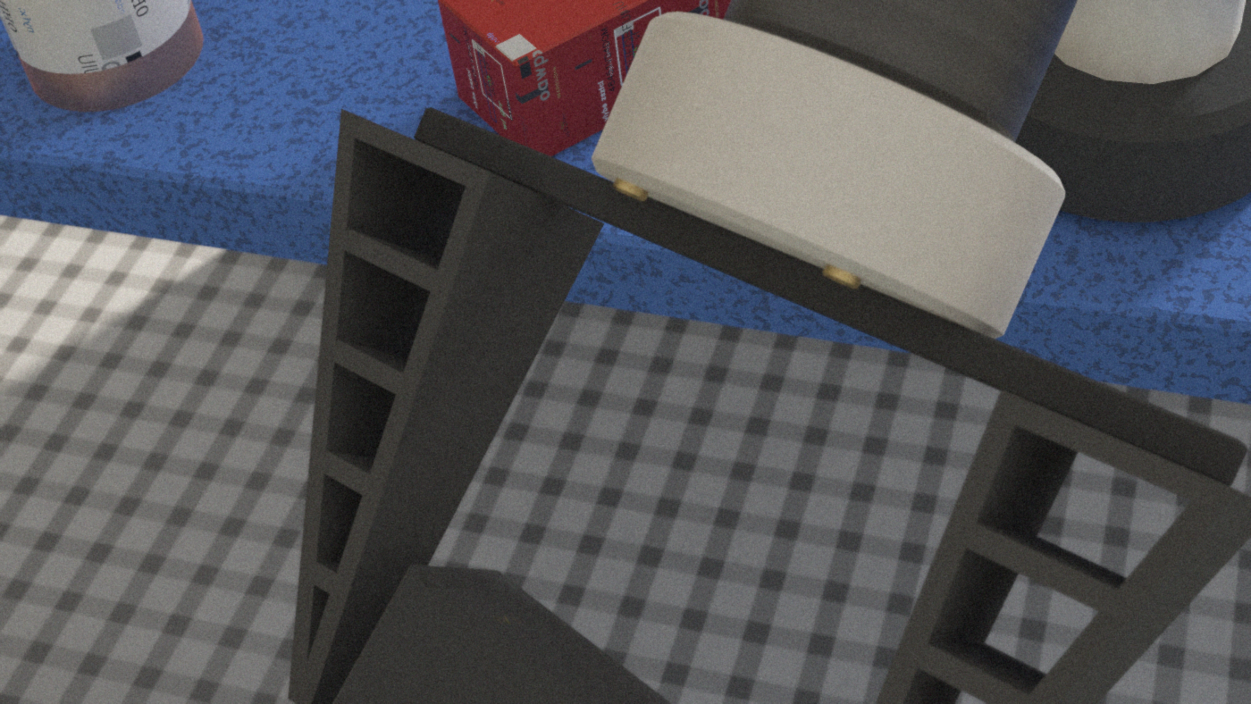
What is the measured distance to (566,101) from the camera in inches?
19.26

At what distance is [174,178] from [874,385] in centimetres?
105.6

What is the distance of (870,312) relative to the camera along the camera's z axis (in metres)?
0.236

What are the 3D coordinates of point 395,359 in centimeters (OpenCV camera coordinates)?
(-3.6, 0.1, 27.2)

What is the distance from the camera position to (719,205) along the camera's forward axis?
218 mm

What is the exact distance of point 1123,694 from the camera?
1273mm

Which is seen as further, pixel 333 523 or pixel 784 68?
pixel 333 523

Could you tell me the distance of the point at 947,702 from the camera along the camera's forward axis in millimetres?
236

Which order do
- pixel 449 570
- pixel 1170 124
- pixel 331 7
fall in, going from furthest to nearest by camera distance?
pixel 331 7 > pixel 1170 124 > pixel 449 570

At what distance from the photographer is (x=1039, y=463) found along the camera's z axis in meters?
0.227

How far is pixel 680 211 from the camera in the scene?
252 millimetres

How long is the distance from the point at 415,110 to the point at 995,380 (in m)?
0.324

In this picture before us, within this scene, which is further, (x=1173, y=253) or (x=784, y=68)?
(x=1173, y=253)

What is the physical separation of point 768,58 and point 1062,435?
0.060m

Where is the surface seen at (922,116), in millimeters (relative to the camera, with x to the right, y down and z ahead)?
(37, -29, 215)

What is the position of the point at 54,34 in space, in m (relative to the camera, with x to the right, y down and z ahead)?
(-0.171, -0.095, 0.515)

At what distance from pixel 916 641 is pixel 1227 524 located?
0.040 metres

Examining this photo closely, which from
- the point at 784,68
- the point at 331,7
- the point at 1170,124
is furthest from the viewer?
the point at 331,7

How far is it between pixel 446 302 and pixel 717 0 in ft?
0.885

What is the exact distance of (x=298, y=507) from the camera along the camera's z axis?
1476 millimetres

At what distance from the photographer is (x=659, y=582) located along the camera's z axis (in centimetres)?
138.5

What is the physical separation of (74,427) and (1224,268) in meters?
1.306
